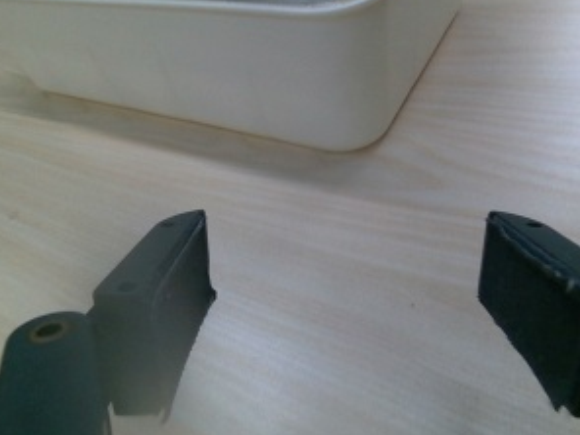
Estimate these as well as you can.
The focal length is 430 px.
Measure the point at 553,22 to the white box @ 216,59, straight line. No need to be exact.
215 mm
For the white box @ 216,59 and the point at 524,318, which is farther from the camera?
The white box @ 216,59
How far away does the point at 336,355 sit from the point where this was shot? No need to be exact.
147 mm
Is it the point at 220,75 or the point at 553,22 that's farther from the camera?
The point at 553,22
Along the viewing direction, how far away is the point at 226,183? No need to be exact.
216 mm
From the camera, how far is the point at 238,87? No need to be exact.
207 mm
